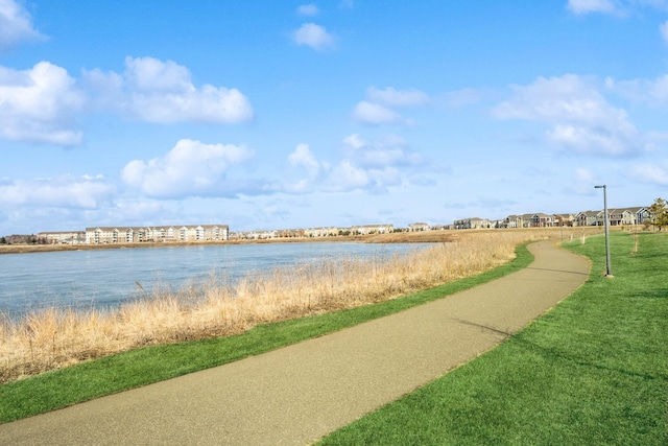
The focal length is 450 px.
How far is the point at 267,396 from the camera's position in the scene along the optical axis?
5855 mm

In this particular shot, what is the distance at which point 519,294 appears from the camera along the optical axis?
13562 mm

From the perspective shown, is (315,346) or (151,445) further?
(315,346)

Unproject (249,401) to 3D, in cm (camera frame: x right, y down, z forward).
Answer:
(-105, 223, 569)

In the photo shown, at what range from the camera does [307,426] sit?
4910 millimetres

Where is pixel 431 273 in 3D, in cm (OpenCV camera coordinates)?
(401, 206, 1867)

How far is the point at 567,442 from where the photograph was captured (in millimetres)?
4332

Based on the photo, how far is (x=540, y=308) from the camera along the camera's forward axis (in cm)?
1112

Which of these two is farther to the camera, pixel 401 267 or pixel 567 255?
pixel 567 255

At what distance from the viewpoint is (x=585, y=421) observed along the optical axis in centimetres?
473

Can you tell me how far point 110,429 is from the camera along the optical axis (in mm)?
5047

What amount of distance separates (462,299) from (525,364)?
261 inches

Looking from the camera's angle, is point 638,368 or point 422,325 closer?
point 638,368

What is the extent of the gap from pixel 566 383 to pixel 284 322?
678 cm

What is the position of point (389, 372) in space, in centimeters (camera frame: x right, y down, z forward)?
(82, 219, 667)

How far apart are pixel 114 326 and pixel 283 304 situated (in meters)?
4.32

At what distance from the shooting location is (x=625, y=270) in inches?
695

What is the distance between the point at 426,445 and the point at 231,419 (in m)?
2.22

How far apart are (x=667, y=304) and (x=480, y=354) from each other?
617 cm

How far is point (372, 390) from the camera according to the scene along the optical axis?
5961 mm

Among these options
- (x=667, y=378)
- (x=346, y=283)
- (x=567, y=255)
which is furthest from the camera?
(x=567, y=255)

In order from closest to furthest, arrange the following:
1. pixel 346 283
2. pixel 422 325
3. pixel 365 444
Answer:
1. pixel 365 444
2. pixel 422 325
3. pixel 346 283

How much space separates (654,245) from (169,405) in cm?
3081
